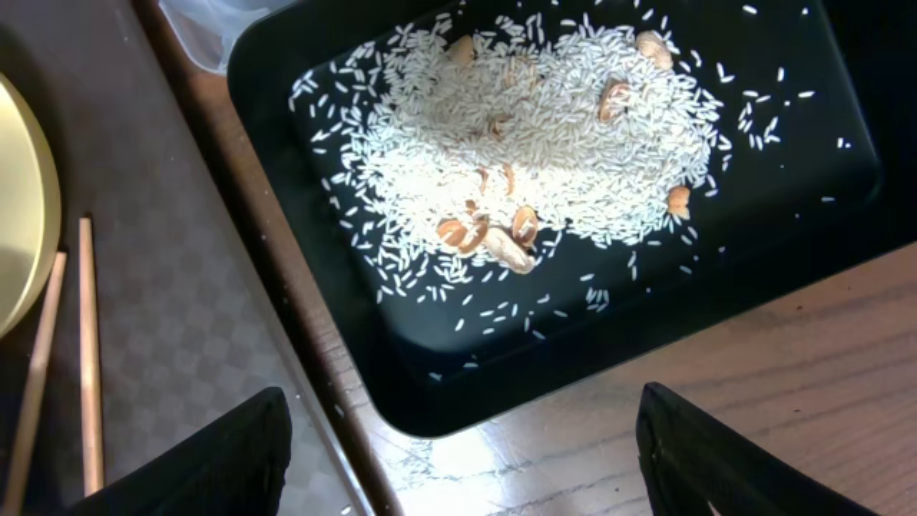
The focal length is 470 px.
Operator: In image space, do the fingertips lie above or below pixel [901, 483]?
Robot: above
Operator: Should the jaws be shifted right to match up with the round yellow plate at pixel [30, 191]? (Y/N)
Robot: N
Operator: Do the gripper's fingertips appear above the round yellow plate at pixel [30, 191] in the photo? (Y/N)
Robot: N
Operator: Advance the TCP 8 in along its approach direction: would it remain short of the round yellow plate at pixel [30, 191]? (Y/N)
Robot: N
